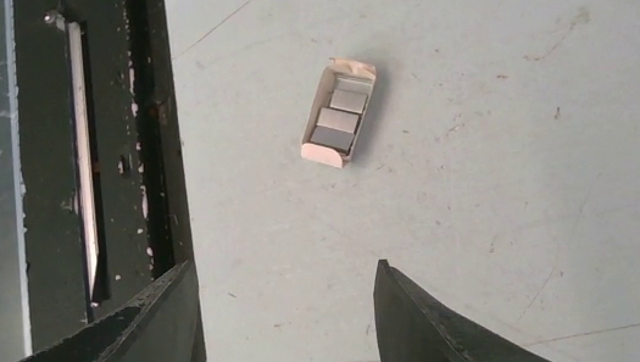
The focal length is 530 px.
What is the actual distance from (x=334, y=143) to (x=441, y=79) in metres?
0.075

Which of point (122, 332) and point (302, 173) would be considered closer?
point (122, 332)

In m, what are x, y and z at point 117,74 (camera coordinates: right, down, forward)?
(-0.160, -0.083, 0.411)

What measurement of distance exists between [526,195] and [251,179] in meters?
0.172

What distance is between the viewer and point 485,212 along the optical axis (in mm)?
306

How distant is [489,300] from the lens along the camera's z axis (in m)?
0.296

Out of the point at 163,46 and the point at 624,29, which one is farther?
the point at 163,46

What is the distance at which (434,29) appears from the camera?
33.5 centimetres

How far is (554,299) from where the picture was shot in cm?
28.6

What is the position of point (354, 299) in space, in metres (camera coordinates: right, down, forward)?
(0.021, 0.073, 0.321)

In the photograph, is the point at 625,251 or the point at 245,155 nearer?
the point at 625,251

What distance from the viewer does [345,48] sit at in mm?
353

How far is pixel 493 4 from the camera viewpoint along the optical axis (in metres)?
0.327

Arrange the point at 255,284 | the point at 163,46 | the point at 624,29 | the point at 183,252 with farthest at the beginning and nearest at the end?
1. the point at 163,46
2. the point at 183,252
3. the point at 255,284
4. the point at 624,29

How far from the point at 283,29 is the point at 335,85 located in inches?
2.34

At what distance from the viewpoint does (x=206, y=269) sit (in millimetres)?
358

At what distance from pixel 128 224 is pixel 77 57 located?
0.497 ft

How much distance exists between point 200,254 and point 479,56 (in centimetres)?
22.1

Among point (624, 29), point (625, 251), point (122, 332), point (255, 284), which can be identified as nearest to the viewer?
point (122, 332)

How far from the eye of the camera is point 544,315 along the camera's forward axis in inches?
11.27

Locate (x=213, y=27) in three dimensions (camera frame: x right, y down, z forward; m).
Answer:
(-0.079, -0.112, 0.391)

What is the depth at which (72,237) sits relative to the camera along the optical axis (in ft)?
1.291

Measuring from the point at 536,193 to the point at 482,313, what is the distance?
0.074 m
